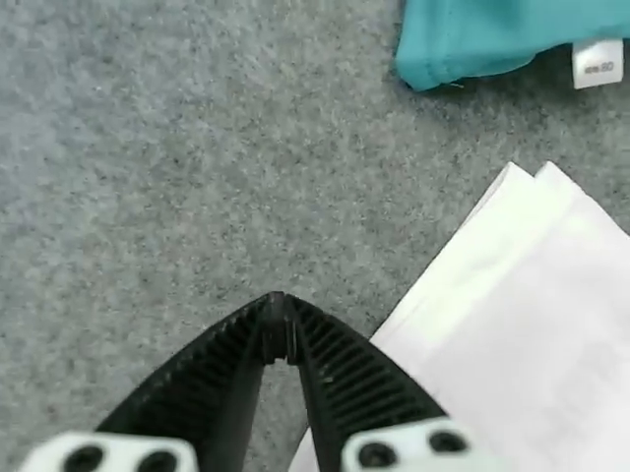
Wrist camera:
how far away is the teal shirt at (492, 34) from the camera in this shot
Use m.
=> 0.143 meters or so.
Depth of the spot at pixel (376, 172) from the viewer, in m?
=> Roughly 0.170 meters from the viewpoint.
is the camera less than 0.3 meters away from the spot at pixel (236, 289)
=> Yes.
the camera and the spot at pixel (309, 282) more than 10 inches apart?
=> No.
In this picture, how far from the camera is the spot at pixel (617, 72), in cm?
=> 14.3 centimeters, roughly.
